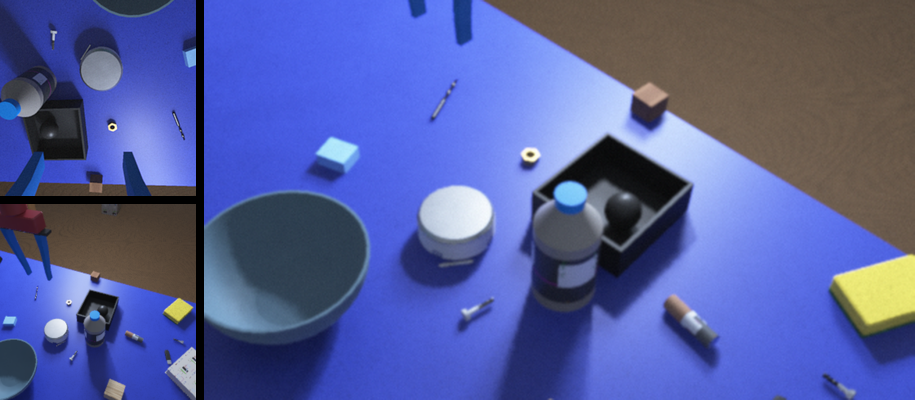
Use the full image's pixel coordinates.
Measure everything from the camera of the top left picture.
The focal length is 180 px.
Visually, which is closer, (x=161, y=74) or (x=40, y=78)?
(x=40, y=78)

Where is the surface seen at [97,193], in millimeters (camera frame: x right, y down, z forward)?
(-7, 892, 1714)

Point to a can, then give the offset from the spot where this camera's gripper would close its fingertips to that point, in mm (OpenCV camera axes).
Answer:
[101,69], offset (17, -99, 221)

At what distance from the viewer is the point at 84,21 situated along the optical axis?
0.352m

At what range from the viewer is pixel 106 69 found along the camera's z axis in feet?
1.147

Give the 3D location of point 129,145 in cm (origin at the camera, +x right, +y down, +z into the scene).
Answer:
(7.9, 12.0, 45.8)

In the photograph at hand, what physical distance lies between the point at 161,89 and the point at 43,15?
28.2 centimetres

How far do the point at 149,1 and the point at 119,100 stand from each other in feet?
0.659

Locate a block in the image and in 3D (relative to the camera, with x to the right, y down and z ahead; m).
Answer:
(195, 55), at (0.186, -0.081, 0.345)

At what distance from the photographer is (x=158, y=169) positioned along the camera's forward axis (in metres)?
0.482

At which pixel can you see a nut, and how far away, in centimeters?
(112, 128), 43.6 centimeters

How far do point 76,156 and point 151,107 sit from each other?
211 millimetres

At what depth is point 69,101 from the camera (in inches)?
16.13

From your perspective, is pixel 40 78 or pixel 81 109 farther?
pixel 81 109

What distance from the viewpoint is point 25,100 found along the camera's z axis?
29.2 cm

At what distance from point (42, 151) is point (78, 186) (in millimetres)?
1408

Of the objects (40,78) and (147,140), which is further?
(147,140)

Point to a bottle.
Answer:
(26, 93)

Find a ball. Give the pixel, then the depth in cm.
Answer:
(49, 129), 40.6 cm

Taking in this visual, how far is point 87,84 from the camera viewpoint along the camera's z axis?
365 mm

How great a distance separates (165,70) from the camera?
0.377m

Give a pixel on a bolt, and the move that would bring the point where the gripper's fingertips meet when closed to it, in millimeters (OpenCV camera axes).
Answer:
(53, 38), offset (-77, -160, 231)

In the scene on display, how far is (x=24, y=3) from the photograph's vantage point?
0.347m
